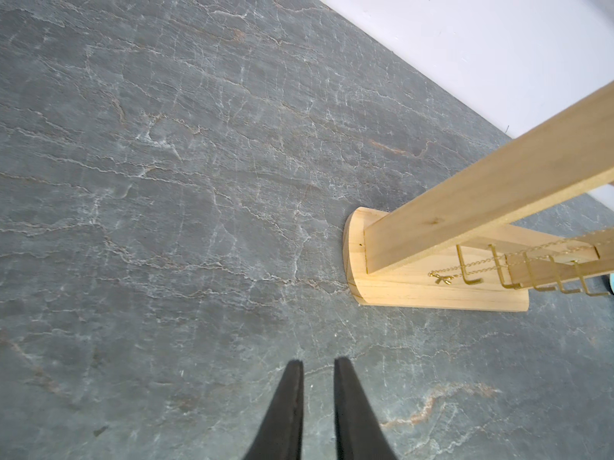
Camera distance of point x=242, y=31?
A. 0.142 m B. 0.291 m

B. 0.291 m

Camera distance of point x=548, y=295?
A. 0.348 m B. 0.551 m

A. 0.348 m

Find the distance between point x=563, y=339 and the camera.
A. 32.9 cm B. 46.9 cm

A. 32.9 cm

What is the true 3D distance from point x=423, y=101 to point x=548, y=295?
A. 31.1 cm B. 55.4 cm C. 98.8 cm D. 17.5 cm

A. 31.1 cm

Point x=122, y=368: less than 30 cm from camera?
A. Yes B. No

A. Yes

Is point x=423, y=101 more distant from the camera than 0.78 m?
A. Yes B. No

B. No

